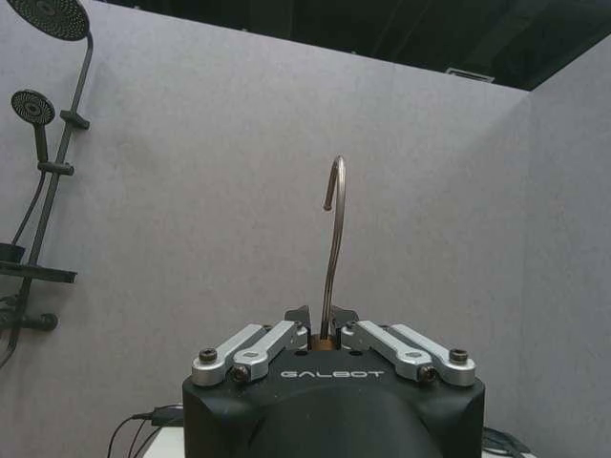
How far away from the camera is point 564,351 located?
1273 mm

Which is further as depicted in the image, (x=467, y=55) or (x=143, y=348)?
(x=467, y=55)

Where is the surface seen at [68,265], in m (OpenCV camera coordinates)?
(-0.829, 0.124, 1.320)

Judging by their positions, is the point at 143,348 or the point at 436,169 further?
the point at 436,169

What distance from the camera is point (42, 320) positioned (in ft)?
4.10

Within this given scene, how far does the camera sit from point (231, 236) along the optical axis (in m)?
1.41

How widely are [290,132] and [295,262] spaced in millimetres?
524

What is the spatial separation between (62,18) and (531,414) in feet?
6.81

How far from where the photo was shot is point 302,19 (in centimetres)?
426.4

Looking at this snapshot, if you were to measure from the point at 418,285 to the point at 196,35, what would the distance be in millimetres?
1349

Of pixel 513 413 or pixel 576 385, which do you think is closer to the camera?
pixel 576 385

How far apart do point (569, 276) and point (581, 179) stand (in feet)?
1.14

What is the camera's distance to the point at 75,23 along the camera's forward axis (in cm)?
112.9

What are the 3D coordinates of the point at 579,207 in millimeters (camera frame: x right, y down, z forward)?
(984, -82, 1308)

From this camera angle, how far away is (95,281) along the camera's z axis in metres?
1.32

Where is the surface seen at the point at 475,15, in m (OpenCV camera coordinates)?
(1.786, -2.204, 3.791)

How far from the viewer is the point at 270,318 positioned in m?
1.39

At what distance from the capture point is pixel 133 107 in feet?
4.72

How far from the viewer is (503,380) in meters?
1.45

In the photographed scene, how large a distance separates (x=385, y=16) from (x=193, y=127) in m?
3.53

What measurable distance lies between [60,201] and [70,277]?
301 millimetres

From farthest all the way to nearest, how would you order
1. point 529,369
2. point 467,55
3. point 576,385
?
1. point 467,55
2. point 529,369
3. point 576,385

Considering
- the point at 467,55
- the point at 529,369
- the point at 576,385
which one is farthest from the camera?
the point at 467,55
